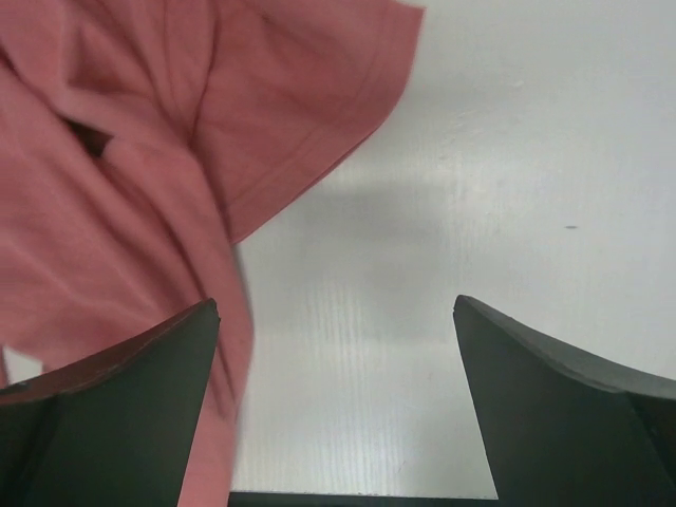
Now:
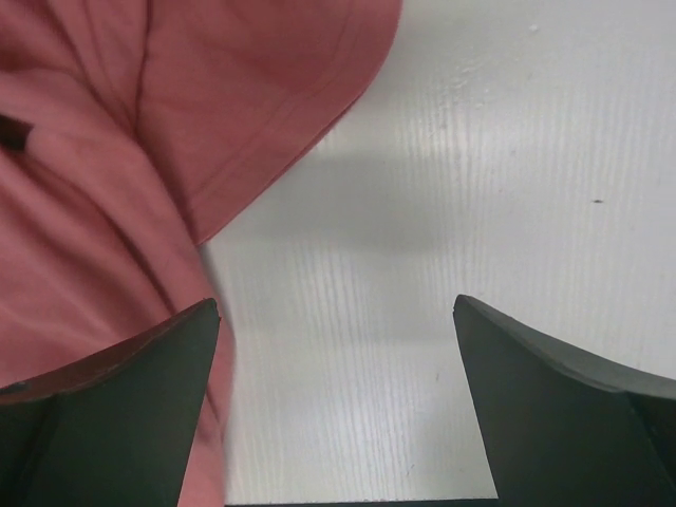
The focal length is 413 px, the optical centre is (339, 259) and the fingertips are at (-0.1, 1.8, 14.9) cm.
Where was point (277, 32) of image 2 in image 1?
[313, 76]
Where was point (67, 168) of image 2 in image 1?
[134, 172]
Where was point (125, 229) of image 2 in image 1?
[174, 226]
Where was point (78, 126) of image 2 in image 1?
[149, 139]
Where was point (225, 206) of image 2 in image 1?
[258, 213]
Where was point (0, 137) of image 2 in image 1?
[86, 144]
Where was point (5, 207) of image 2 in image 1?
[82, 200]
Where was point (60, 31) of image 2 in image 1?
[144, 67]
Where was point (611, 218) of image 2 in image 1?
[582, 241]
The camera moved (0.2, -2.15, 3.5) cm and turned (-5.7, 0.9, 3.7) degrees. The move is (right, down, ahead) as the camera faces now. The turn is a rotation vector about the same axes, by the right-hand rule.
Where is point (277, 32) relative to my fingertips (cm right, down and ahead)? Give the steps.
In image 1: (313, 76)
Lens distortion: small
Without the rotation = (313, 76) rotated by (5.7, -0.9, -3.7) degrees = (291, 27)
Disparity in x = 291 - 277 = 14 px
Pixels from centre = 291 - 339 = -48 px
Depth = (focal length * move right - pixels from centre * move ahead) / disparity = (413 * 0.2 - (-48) * 3.5) / 14 = (82.6 - (-168)) / 14 = 250.6 / 14 = 17.9 cm
Right of the camera = (x - centre x) * depth / focal length = (277 - 339) * 17.9 / 413 = -2.7 cm
Down from the camera = (y - centre y) * depth / focal length = (32 - 259) * 17.9 / 413 = -9.8 cm
Offset = (right, down, depth) - fingertips = (-2.7, -9.8, 17.9) - (-0.1, 1.8, 14.9) = (-2.6, -11.6, 3.0) cm
Between the fingers? no
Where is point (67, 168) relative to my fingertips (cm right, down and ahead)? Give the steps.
In image 1: (134, 172)
Lens distortion: small
Without the rotation = (134, 172) rotated by (5.7, -0.9, -3.7) degrees = (114, 141)
Disparity in x = 114 - 67 = 47 px
Pixels from centre = 114 - 339 = -225 px
Depth = (focal length * move right - pixels from centre * move ahead) / disparity = (413 * 0.2 - (-225) * 3.5) / 47 = (82.6 - (-787.5)) / 47 = 870.1 / 47 = 18.5 cm
Right of the camera = (x - centre x) * depth / focal length = (67 - 339) * 18.5 / 413 = -12.2 cm
Down from the camera = (y - centre y) * depth / focal length = (168 - 259) * 18.5 / 413 = -4.1 cm
Offset = (right, down, depth) - fingertips = (-12.2, -4.1, 18.5) - (-0.1, 1.8, 14.9) = (-12.1, -5.9, 3.6) cm
Between the fingers? no
